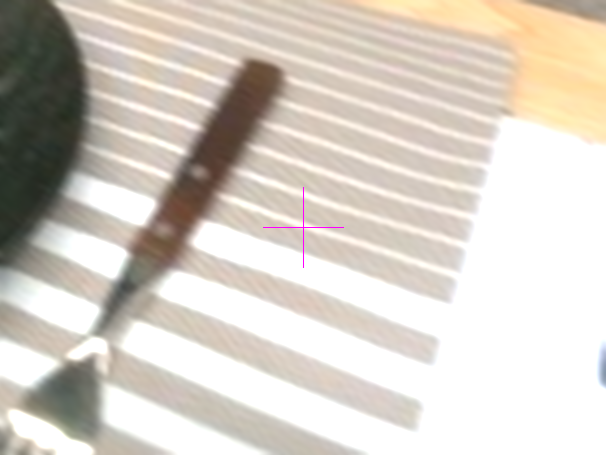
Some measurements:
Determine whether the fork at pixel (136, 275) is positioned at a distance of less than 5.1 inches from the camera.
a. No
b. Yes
a
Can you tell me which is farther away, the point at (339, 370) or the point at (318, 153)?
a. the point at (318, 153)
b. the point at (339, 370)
a
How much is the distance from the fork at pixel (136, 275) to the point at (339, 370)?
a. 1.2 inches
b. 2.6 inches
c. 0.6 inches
b
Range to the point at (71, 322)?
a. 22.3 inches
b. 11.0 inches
b
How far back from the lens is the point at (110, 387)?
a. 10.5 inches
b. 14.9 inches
a
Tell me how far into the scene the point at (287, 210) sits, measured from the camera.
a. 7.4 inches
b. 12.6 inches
b
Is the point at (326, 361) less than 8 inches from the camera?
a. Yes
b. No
b
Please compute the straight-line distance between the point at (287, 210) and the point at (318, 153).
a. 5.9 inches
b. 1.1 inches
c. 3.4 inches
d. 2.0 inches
b
